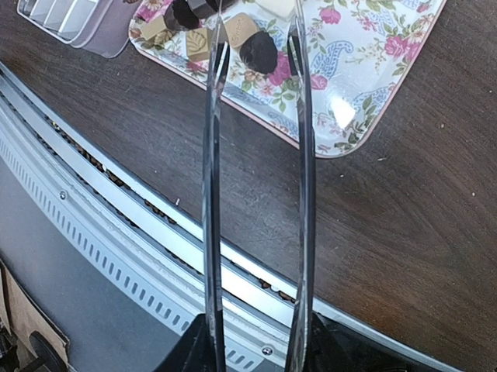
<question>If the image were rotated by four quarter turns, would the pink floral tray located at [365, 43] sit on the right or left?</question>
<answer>right</answer>
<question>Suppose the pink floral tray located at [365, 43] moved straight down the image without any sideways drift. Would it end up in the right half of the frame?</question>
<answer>yes</answer>
